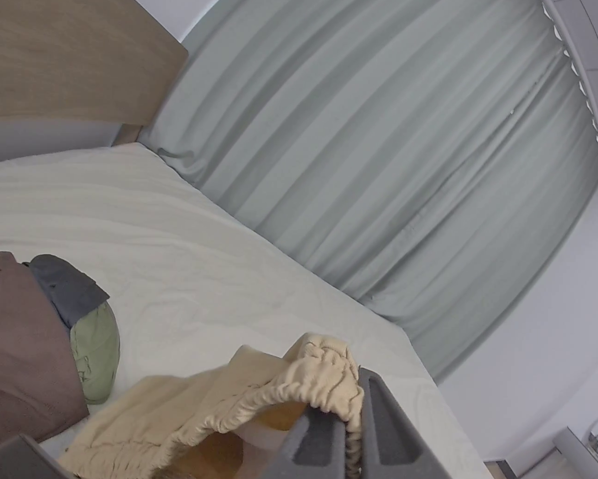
Where along the depth axis is the spot at pixel (x=453, y=209), counting from the camera (centimetres)? A rough figure will do.
126 cm
Let me know the depth of the spot at pixel (x=260, y=98). Give it in centimetres. A rough figure will do.
105 cm
Which one's further back, the spot at pixel (x=397, y=298) or the spot at pixel (x=155, y=79)?
the spot at pixel (x=397, y=298)
Find the distance between the spot at pixel (x=527, y=401) and the camera. Give it in centimetres. A rough figure will do.
108 cm
What depth does the camera see the spot at pixel (x=391, y=196) at (centimetres)? A rough figure will do.
124 cm
Judge whether the spot at pixel (x=460, y=190) lies more than 70 cm away from the camera.
yep
